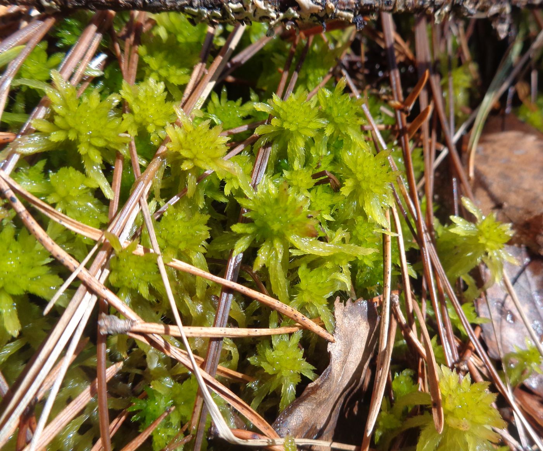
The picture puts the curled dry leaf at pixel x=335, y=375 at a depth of 2.7in.
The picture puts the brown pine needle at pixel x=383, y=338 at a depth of 2.8in.
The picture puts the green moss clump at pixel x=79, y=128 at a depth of 2.6in.
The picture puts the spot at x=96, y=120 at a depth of 2.6in.
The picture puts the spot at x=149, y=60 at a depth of 2.9in.
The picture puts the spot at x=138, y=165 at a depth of 2.7in.
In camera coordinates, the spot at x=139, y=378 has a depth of 2.7in.
